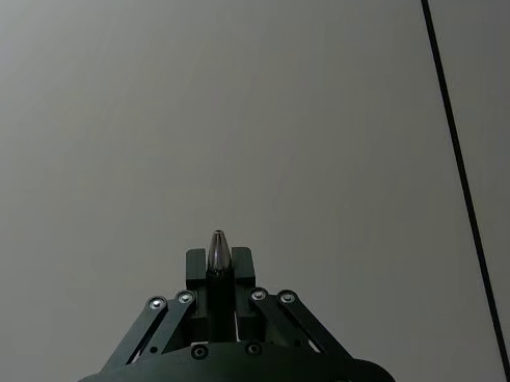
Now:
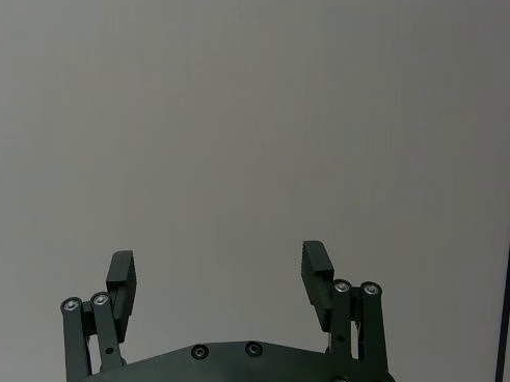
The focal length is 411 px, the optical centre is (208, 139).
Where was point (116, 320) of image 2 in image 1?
on the gripper
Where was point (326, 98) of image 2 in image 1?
[318, 261]
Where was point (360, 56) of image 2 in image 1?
[336, 229]
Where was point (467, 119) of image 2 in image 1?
[430, 269]
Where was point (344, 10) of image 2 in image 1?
[317, 199]
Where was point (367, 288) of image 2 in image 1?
on the gripper
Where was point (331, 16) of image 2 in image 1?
[309, 203]
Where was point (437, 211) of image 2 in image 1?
[429, 344]
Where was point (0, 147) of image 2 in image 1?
[84, 314]
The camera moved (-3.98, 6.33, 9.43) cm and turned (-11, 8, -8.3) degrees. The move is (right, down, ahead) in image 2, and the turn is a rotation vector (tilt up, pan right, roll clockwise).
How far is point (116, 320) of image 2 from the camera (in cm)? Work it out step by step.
Same point in image 1: it moves with the camera, so can't triangulate
Depth ≈ 14.0 cm
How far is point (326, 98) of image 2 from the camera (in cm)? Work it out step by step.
Same point in image 1: (318, 261)
Lens distortion: small
Corrected for the turn = (318, 261) rotated by (11, -8, 8.3) degrees = (243, 187)
Parallax in y = 187 − 98 = 89 px
Pixels from centre = 187 − 139 = 48 px
Depth = (focal length × move down − pixels from centre × move ahead) / parallax = (411 × 6.33 − 48 × 9.43) / 89 = (2601.63 − 452.64) / 89 = 2148.99 / 89 = 24.1 cm
